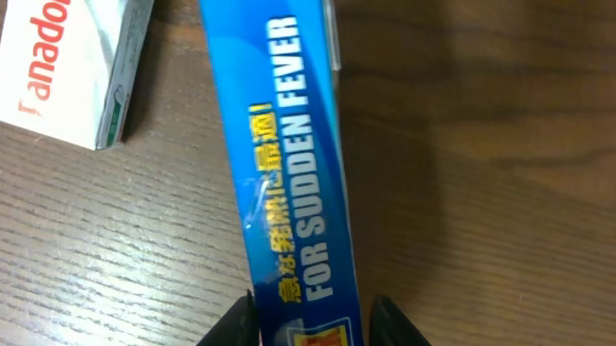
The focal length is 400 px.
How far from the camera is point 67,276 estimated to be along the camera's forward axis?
19.0 cm

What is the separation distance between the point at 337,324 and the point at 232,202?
0.372 feet

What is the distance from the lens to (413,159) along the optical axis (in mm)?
184

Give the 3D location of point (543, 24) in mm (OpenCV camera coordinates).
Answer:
(109, -68, 181)

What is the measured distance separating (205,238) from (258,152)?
0.392 feet

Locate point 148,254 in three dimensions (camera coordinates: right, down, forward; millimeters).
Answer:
(-76, 39, 189)

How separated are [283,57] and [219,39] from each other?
1.3 centimetres

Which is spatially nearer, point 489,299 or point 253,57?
point 253,57

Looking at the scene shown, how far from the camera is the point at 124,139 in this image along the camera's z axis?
18.6 cm

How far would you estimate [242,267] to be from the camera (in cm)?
18.8

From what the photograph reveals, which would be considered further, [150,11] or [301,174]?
[150,11]

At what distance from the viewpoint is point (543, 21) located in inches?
7.11

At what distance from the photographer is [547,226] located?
0.19 meters

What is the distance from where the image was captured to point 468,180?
0.606 feet

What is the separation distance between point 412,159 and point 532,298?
90 mm

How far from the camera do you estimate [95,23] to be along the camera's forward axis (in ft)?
0.51

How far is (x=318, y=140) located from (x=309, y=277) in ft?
0.09

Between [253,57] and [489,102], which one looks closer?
[253,57]

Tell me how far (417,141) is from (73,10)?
15.2 cm

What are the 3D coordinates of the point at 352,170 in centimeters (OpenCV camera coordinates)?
(2.1, -0.1, 18.5)

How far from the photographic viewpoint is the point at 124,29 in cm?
16.3
